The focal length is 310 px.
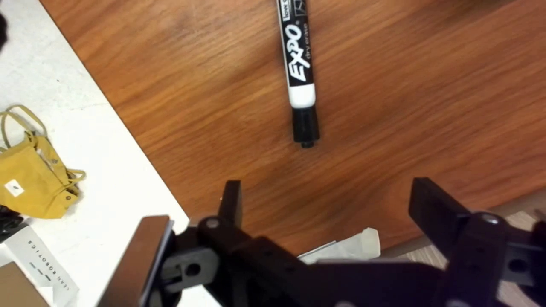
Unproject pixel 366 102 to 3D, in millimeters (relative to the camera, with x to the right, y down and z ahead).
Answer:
(63, -35, 213)

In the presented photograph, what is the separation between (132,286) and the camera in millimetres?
84

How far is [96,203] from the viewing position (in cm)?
109.5

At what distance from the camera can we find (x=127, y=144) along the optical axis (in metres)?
1.018

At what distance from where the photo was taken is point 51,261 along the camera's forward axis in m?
1.192

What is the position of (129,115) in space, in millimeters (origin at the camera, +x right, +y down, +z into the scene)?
(-104, -28, 226)

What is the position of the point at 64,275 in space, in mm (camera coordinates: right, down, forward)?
(-819, 475, 1230)

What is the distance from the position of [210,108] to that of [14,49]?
105.9 cm

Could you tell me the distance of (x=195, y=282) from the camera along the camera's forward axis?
4.42 inches

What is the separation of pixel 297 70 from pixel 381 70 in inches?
2.24

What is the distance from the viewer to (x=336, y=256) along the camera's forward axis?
0.808ft

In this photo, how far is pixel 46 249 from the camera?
1180mm

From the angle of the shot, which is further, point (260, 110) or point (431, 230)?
point (260, 110)

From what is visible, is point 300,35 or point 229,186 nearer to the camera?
point 229,186

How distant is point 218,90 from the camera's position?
0.716 ft

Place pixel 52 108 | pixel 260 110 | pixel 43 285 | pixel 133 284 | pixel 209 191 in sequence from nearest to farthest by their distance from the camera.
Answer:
1. pixel 133 284
2. pixel 260 110
3. pixel 209 191
4. pixel 52 108
5. pixel 43 285

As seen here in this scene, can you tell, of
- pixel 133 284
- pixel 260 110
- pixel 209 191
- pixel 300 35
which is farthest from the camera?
pixel 209 191

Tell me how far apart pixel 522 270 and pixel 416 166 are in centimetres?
11.6

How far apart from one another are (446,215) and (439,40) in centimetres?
12.1

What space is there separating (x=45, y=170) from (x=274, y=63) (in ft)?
3.588

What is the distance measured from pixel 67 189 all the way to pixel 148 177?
26.4 centimetres

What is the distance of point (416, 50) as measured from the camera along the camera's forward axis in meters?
0.201

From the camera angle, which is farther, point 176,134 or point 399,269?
point 176,134
